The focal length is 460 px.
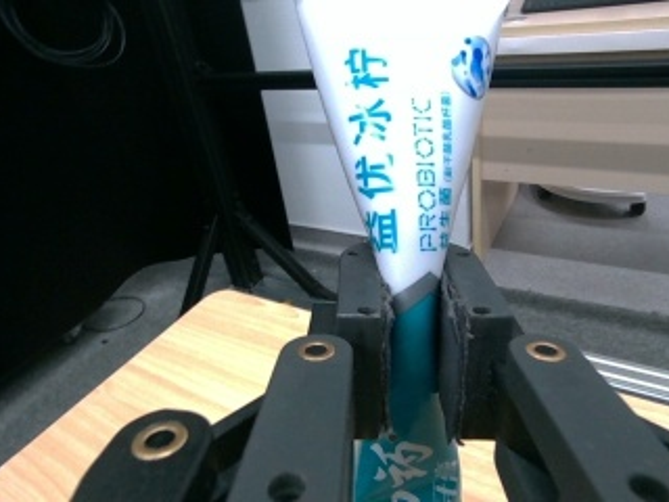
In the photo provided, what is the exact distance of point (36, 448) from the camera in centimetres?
39.7

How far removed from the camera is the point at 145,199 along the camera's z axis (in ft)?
5.087

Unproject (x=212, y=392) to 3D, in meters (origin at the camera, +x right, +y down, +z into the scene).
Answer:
(-0.109, 0.127, 0.415)

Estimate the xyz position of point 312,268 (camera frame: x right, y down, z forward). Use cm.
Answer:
(-7.5, 6.5, 165.8)

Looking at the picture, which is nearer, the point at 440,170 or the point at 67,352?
the point at 440,170

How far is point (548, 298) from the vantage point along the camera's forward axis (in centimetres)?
127.2

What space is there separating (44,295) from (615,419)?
5.231 feet

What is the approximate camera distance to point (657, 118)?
991 mm

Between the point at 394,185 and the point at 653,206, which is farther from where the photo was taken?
the point at 653,206

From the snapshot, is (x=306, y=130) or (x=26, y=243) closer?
(x=26, y=243)

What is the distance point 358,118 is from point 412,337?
4.4cm

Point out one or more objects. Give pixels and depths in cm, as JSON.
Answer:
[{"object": "tube", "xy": [408, 126], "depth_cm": 8.1}]

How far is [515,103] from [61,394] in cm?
151.9

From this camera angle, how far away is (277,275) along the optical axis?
174.0cm

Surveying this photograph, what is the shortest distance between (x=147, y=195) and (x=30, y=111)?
0.418 m

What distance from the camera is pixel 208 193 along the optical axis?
1.402 metres

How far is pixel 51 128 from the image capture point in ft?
4.104

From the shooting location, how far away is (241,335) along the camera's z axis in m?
0.475
